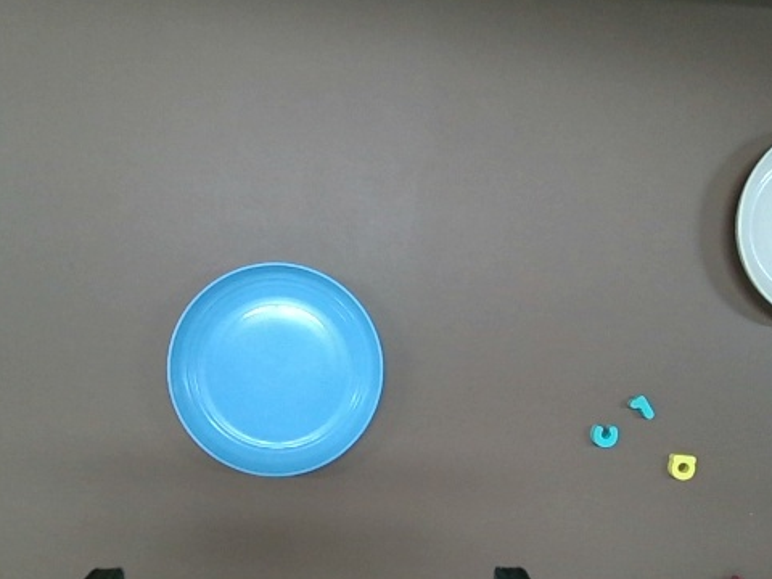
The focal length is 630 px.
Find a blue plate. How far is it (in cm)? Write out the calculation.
Location: (277, 367)
Edges: (168, 369), (383, 369)
Size in pixels = 383 - 168 = 215 px
Physical size ≈ 19.8 cm
Distance from the camera = focal length · physical size / size in pixels = 630 · 19.8 / 215 = 58.0 cm
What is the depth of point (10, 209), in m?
0.579
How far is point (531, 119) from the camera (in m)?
0.600
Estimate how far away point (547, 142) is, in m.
0.602
